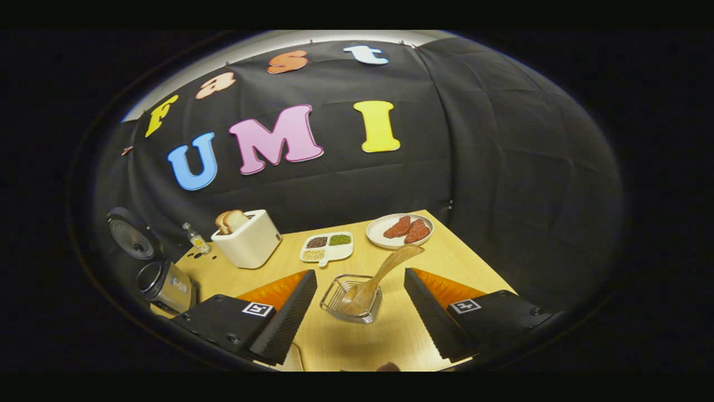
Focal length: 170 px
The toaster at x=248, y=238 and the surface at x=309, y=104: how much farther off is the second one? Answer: Roughly 75 mm farther from the camera.
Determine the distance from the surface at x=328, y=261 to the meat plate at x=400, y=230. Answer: Looks like 223 mm.
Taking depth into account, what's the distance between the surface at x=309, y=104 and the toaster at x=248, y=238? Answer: approx 559 mm
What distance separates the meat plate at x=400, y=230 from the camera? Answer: Roughly 476 mm.
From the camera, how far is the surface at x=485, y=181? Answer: Roughly 584 mm.
